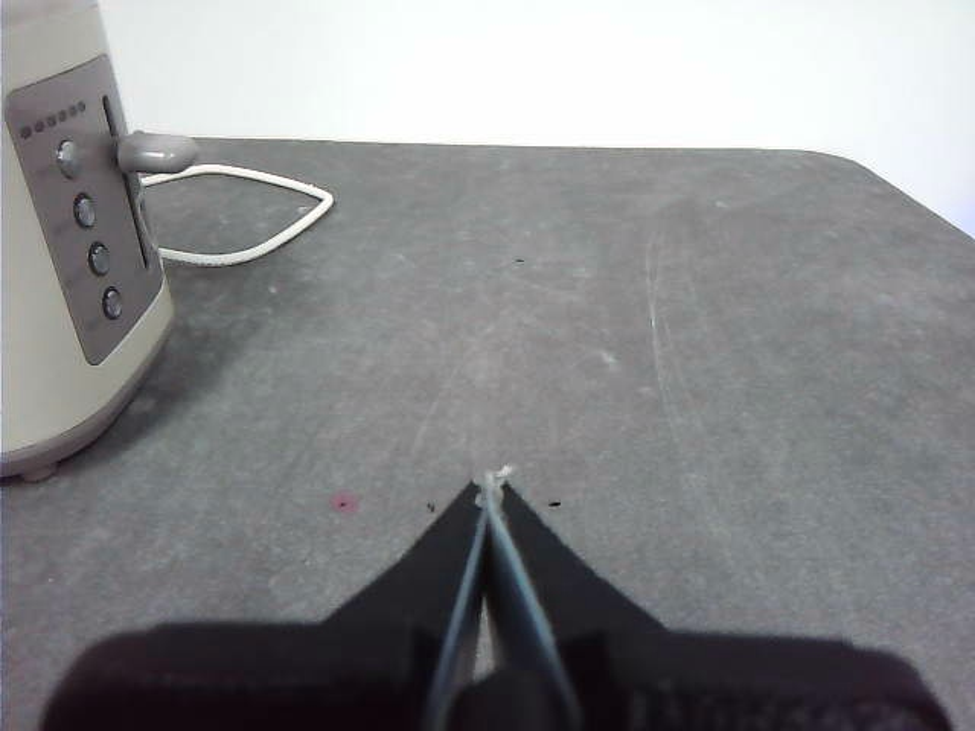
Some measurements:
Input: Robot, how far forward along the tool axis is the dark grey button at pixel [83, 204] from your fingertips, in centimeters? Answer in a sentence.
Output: In the pointing direction, the distance still to close between the jaws and the dark grey button at pixel [83, 204] is 16.2 cm.
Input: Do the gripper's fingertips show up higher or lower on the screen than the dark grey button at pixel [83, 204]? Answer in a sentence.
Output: In the 2D image, the gripper's fingertips appear lower than the dark grey button at pixel [83, 204].
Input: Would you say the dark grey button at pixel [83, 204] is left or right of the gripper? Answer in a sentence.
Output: Measured against the claw, the dark grey button at pixel [83, 204] lies left.
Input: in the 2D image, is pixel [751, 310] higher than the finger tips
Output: Yes.
